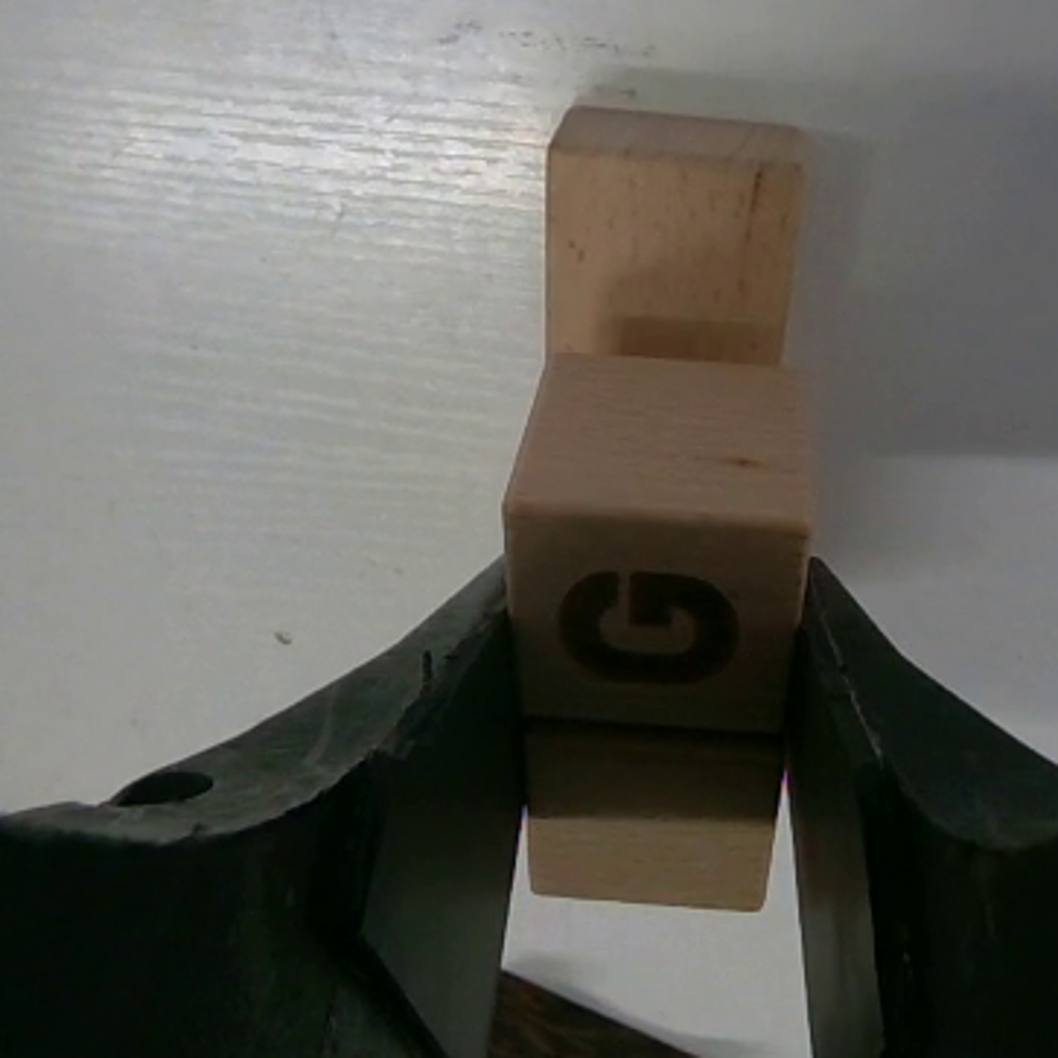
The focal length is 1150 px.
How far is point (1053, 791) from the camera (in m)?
0.075
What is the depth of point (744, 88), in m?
0.140
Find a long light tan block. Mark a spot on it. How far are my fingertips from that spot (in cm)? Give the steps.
Where the fingertips would meet: pixel (661, 582), depth ≈ 14.9 cm
Long light tan block: pixel (674, 211), depth ≈ 13.2 cm
Ahead = object depth − fingertip depth = 13.2 − 14.9 = -1.7 cm
Right of the fingertips ≈ 0.2 cm
Down from the fingertips ≈ -4.5 cm
Total distance = √(ahead² + right² + down²) = √((-1.7)² + 0.2² + (-4.5)²) = 4.8 cm
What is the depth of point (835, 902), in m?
0.087
